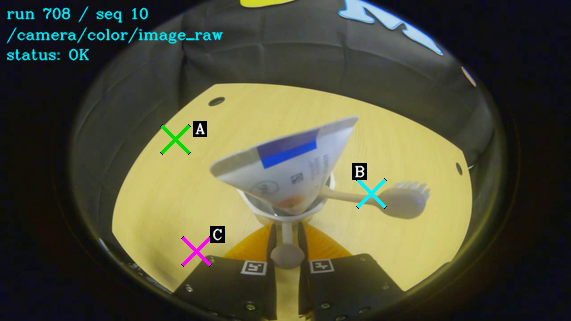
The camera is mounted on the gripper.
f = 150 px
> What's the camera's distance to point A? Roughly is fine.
I'd say 27 cm.
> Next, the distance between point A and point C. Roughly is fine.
I get 29 cm.
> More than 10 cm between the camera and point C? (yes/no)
Yes
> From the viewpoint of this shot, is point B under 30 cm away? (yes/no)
Yes
